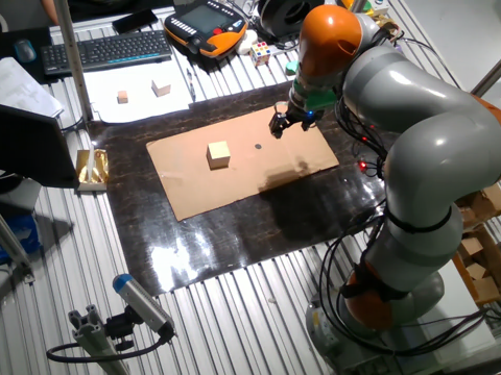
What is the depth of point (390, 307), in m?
0.930
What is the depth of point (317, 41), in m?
0.965
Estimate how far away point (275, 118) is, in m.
1.252
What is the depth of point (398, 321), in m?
0.953
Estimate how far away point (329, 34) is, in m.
0.947
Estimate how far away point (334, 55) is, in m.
0.977
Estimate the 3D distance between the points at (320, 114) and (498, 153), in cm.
61.4
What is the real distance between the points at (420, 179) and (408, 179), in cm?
1.7
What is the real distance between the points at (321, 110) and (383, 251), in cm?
48.8
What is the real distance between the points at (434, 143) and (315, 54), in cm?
37.4
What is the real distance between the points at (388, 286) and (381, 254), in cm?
6.3
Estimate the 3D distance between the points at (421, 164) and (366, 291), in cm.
33.9
